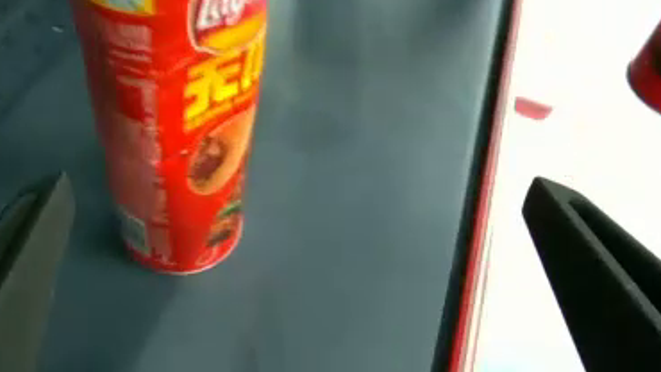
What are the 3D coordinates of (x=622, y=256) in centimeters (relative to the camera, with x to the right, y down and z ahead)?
(4.8, 1.2, 10.4)

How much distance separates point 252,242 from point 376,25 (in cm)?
21.0

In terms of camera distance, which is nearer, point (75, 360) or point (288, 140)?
point (75, 360)

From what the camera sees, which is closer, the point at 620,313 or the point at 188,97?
the point at 620,313

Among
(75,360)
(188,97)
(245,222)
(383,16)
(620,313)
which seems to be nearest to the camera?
(620,313)

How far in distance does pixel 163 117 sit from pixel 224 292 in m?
0.121

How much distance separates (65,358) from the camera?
0.842 feet

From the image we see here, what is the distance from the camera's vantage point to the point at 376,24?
0.446 meters

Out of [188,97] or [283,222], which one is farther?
[283,222]

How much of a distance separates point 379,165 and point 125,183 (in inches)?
6.61

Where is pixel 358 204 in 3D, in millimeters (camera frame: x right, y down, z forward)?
(14, 11, 338)

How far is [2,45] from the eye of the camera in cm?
32.5

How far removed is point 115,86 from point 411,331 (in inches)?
7.23

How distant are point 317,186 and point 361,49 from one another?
0.131 metres

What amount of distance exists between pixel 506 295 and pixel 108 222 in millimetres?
221

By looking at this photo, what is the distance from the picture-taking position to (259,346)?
27.6 centimetres

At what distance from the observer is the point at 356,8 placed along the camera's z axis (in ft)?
1.492

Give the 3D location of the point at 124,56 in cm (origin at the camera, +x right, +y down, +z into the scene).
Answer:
(-6.4, -4.0, 17.8)

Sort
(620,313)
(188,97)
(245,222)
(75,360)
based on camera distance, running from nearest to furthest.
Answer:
(620,313)
(188,97)
(75,360)
(245,222)

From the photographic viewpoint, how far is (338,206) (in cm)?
33.6

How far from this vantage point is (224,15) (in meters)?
0.177

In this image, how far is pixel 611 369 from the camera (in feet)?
0.322

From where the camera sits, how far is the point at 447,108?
39.7 cm
